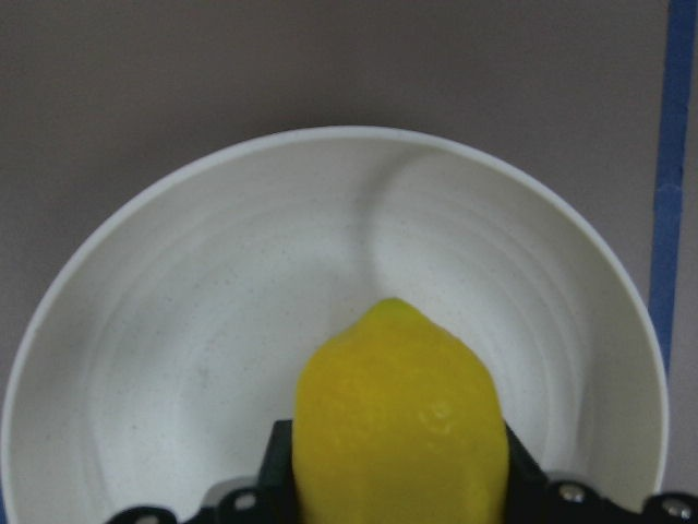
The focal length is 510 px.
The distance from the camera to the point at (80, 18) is 14.8 cm.
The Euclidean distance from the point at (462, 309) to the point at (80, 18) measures 14.7 cm.
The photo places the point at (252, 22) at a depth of 15.2 cm.
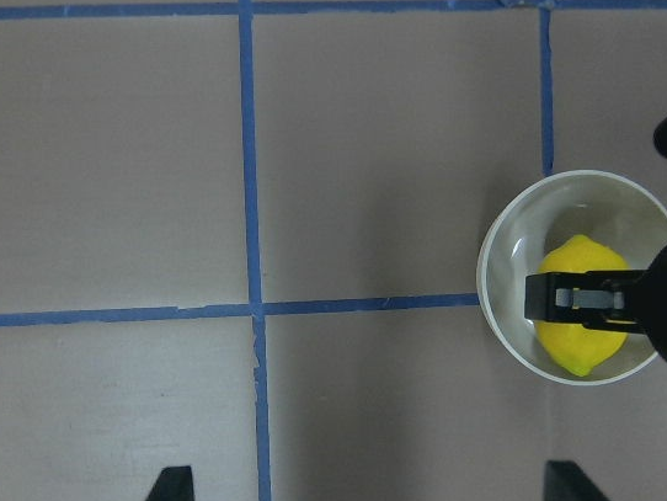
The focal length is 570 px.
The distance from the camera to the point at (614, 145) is 48.2 cm.
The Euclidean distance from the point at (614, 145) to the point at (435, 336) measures 21.8 cm.
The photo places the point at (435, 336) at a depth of 46.8 cm.
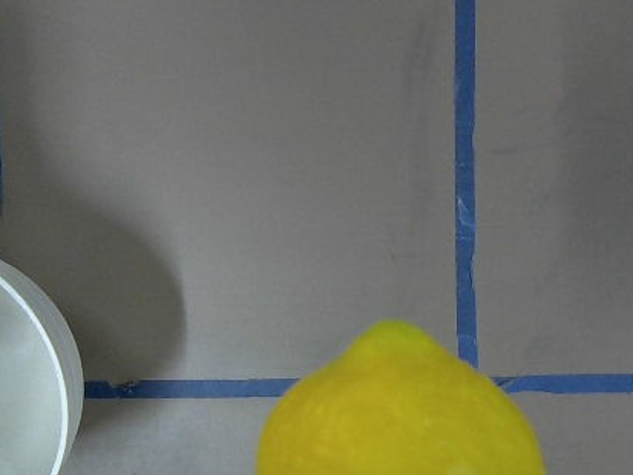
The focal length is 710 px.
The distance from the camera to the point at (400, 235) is 36.3 cm.
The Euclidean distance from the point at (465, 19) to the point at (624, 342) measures 18.1 cm.
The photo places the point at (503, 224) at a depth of 35.8 cm.
